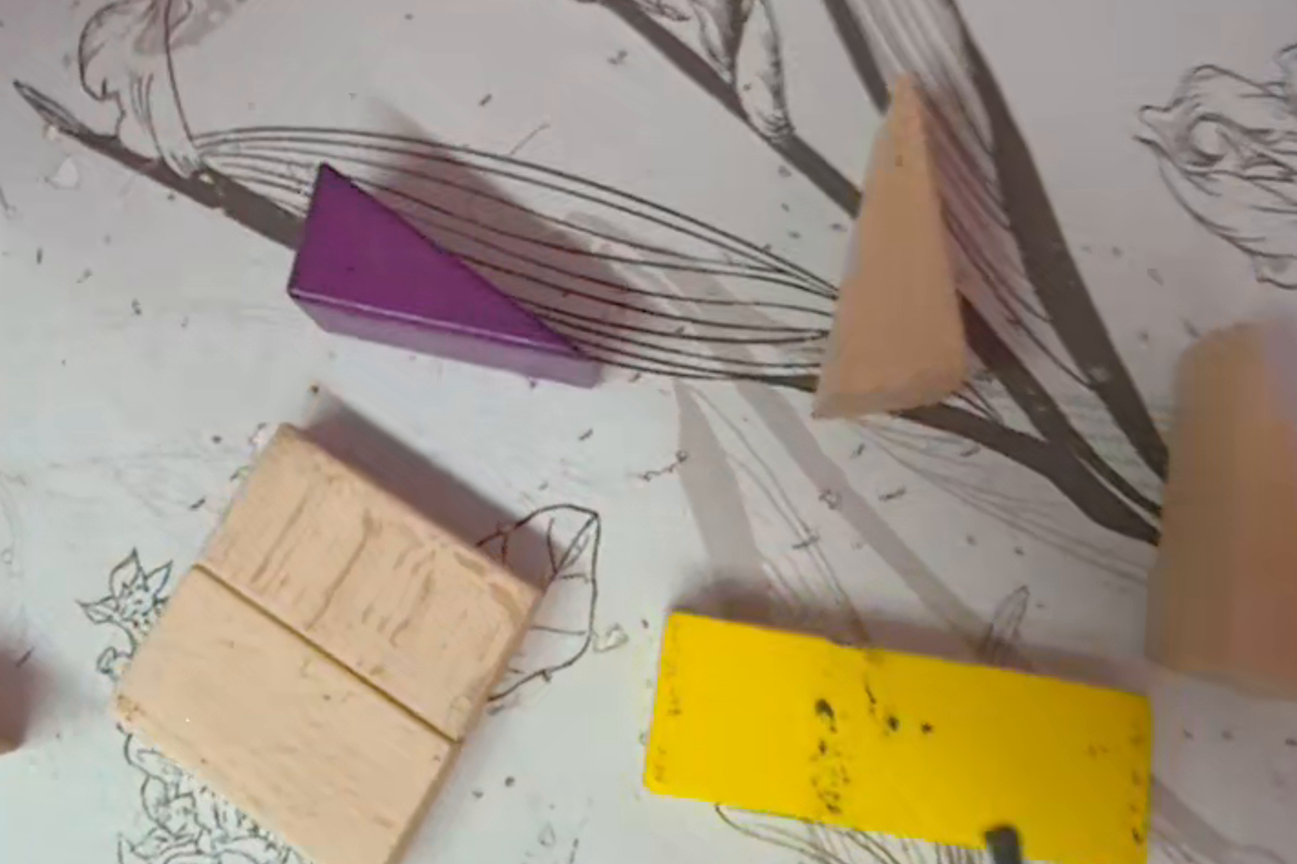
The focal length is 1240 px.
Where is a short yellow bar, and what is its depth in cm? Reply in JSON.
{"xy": [901, 742], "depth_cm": 22.5}
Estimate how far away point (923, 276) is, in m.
0.23
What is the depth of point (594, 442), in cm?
25.4
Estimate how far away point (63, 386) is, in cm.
25.7
